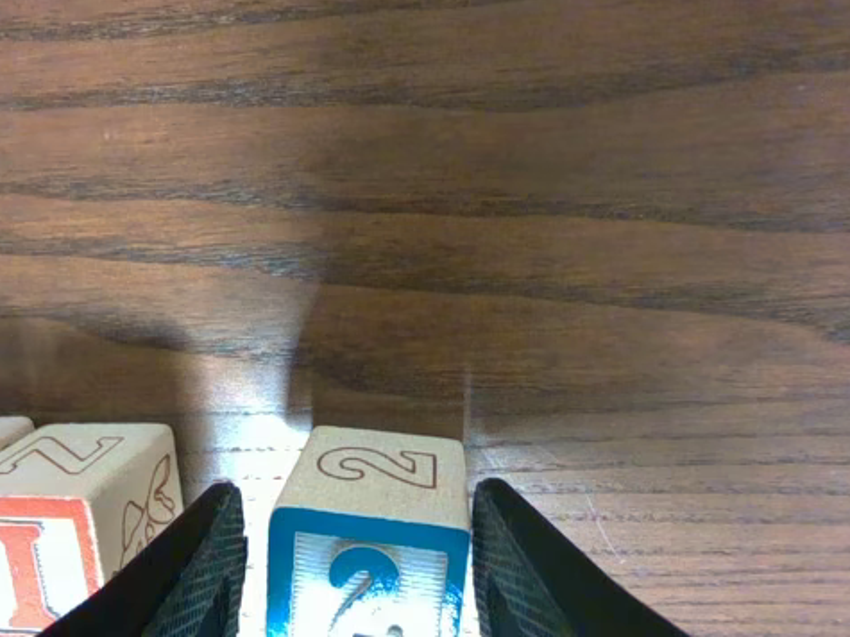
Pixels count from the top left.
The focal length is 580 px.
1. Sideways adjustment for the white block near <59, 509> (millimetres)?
46 mm to the left
